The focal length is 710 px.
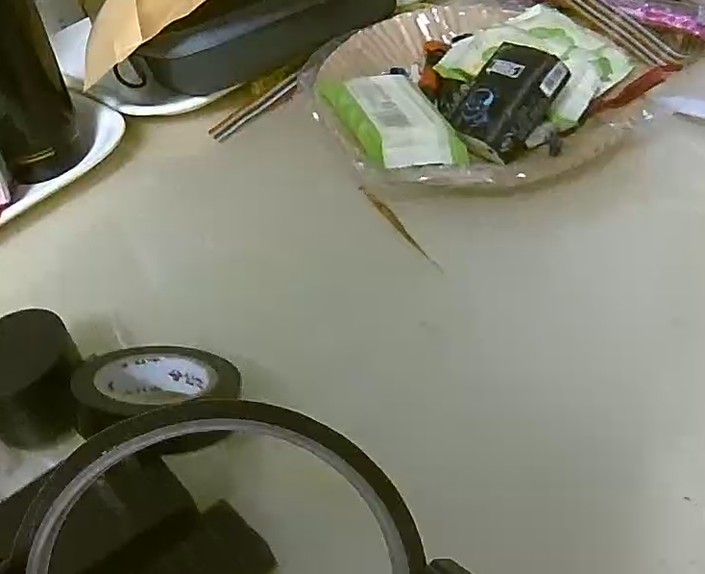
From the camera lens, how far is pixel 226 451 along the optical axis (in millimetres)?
300

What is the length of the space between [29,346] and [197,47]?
0.263m

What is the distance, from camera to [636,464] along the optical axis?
276mm

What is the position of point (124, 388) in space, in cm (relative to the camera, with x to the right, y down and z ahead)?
(-9.2, 4.1, 28.0)

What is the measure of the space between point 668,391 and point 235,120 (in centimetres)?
35.0

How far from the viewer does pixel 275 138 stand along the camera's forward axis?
492 mm

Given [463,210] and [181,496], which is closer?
[181,496]

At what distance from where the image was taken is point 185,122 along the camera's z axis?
52.8 cm

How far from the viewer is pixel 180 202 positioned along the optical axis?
44.8 cm

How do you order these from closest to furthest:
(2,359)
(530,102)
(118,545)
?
1. (118,545)
2. (2,359)
3. (530,102)

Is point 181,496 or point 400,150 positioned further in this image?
point 400,150

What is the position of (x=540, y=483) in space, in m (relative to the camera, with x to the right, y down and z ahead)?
(0.077, 0.075, 0.275)

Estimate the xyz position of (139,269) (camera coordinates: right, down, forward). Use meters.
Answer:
(-0.121, -0.011, 0.403)

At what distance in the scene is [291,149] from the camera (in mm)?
478

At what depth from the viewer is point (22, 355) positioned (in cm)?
29.9

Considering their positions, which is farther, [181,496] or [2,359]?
[2,359]

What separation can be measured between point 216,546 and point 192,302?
15.8 cm

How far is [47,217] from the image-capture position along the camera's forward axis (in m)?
0.460

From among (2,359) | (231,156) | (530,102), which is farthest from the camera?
(231,156)

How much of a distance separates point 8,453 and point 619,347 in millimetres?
294

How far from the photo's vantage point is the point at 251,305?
36.8 centimetres

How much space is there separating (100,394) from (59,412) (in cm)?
4.8

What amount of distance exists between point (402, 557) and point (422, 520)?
0.155 meters
